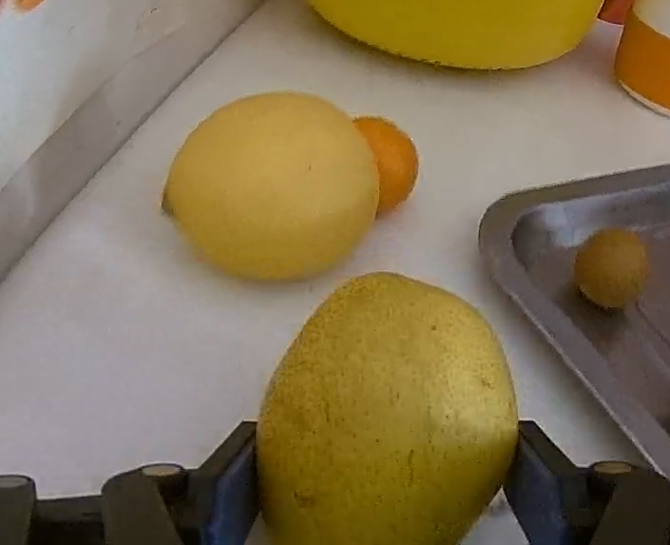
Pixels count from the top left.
The distance from the camera to the point at (82,9) is 19.9 centimetres.
Seen from the camera, the point at (274,292) lies at a depth of 21.3 centimetres.
The scene depth at the point at (121,139) is 26.2 centimetres.
The z-distance from the camera to the point at (608,435) is 18.6 centimetres.
As the crow flies, the point at (121,139) to the point at (445,114) is 14.4 centimetres.
The distance between the lens and the point at (403,333) is 12.3 centimetres.
